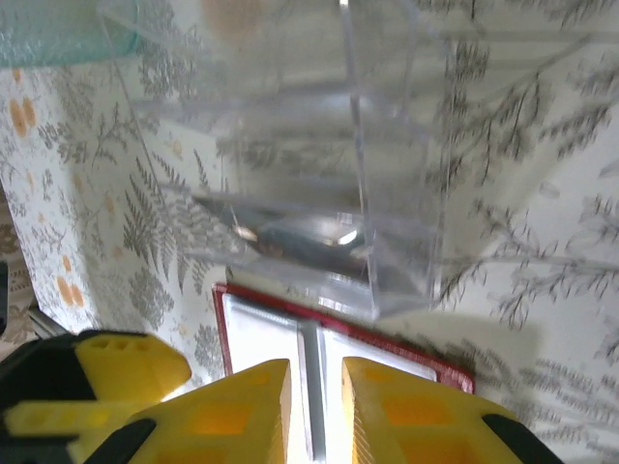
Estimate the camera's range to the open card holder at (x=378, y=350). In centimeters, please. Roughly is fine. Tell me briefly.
The depth is 17 centimetres.
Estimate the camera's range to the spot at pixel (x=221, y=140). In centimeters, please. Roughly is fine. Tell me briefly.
The depth is 20 centimetres.
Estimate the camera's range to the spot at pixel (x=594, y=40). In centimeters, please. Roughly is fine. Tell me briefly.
The depth is 10 centimetres.
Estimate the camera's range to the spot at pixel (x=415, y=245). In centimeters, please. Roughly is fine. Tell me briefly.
The depth is 15 centimetres.
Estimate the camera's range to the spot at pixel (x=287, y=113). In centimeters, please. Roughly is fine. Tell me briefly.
The depth is 17 centimetres.
